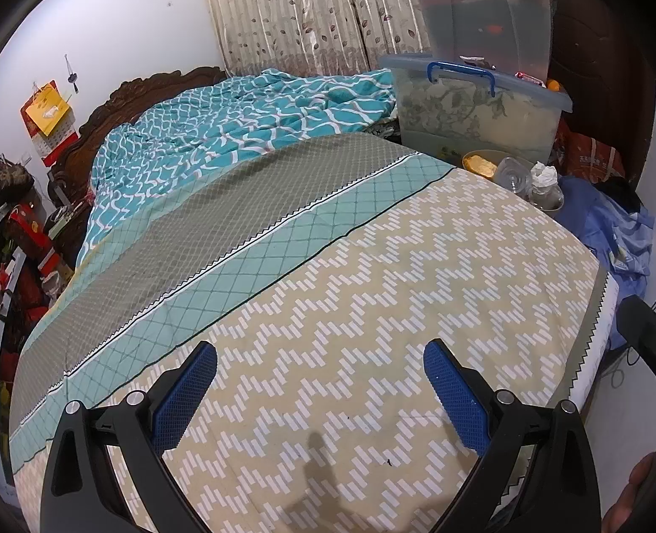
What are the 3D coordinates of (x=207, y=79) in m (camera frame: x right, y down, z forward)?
(-1.046, -1.662, 1.658)

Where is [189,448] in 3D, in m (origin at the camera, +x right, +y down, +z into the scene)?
(-0.117, 0.155, 0.158)

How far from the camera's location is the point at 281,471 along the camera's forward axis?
14.5 centimetres

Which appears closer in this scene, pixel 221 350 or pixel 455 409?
pixel 455 409

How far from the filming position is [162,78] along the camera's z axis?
138.4 cm

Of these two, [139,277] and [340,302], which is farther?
[139,277]

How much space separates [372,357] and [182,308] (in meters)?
0.218

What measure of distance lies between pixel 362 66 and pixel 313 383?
153.2cm

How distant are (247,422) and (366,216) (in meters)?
0.265

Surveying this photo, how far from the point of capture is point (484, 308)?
207 mm

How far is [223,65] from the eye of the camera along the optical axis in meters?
1.700

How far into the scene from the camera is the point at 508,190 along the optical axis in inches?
12.25

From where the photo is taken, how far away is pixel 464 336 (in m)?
0.193

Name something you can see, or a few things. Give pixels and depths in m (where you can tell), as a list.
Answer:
- bin [553,201]
- tissue [544,175]
- teal quilt [227,125]: 0.868 m
- clear container [515,180]
- bedspread [371,307]: 0.230 m

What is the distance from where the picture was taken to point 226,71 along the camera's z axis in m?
1.743

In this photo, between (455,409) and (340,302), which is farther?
(340,302)

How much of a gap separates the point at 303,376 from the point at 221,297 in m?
0.134

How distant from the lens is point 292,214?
1.162 ft
